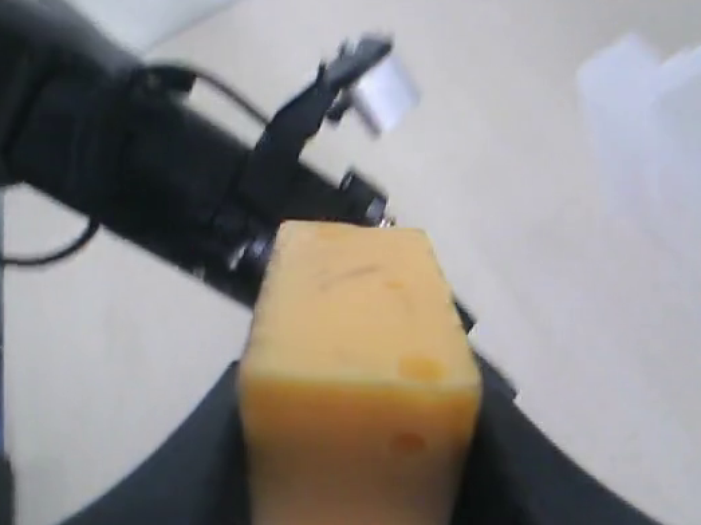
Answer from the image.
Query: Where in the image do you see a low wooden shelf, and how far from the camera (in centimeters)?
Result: There isn't a low wooden shelf in this view.
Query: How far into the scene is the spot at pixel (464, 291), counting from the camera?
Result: 42.0 cm.
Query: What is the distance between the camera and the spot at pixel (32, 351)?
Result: 50.2 cm.
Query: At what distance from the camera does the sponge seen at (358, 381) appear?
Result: 9.3 cm.
